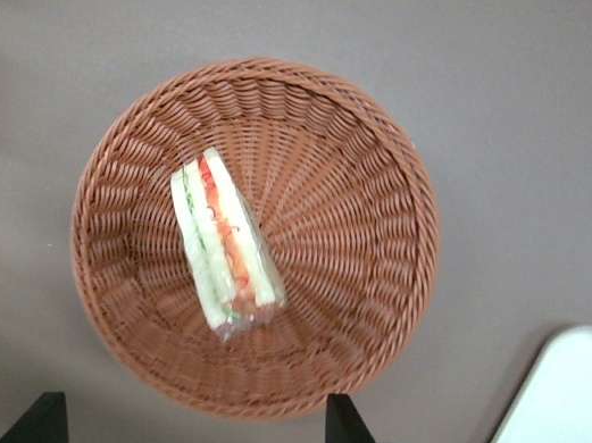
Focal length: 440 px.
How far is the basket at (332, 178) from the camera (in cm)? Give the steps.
Real size ≈ 29.0 cm
Edge pixels: (72, 238), (436, 238)
Size in the image = 436 - 72 = 364 px
Depth = focal length * real size / size in the image = 440 * 29.0 / 364 = 35.1 cm
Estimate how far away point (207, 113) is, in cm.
36.1
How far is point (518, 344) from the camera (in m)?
0.41
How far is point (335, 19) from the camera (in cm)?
36.9
